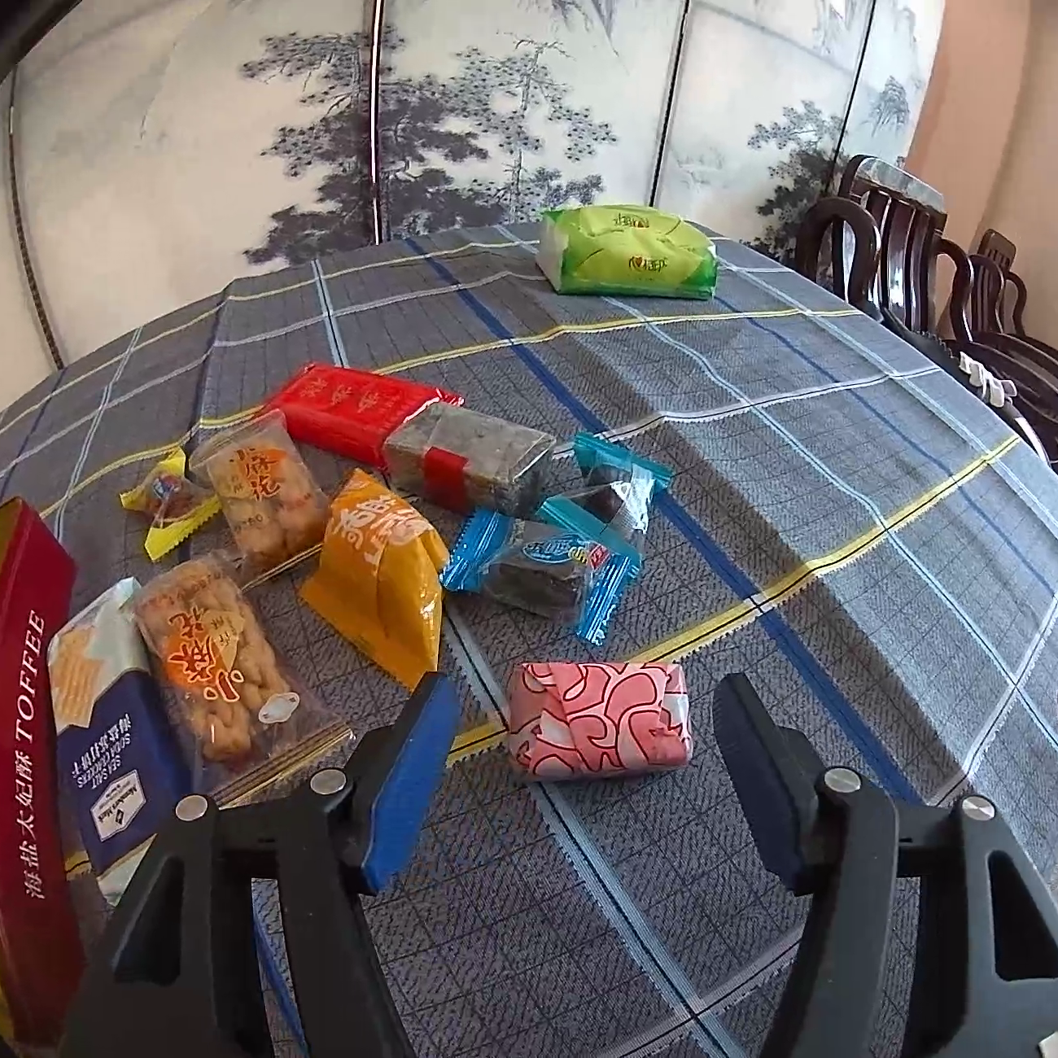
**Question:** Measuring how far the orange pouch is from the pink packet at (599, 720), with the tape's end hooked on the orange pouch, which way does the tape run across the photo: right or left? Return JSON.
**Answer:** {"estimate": "right"}

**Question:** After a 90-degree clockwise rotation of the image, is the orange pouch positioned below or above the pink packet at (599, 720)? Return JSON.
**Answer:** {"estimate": "above"}

